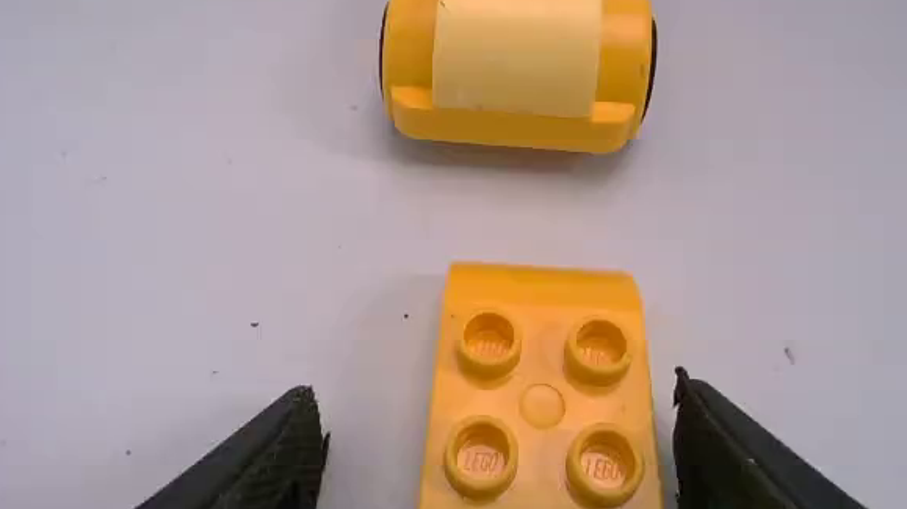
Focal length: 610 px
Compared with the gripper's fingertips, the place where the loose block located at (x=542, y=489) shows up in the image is lower.
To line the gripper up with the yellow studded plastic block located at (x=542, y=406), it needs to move 6 mm to the right.
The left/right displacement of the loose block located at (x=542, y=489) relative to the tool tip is 6 mm to the right.
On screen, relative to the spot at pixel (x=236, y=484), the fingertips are higher.
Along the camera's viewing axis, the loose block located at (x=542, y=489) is 79 mm out.
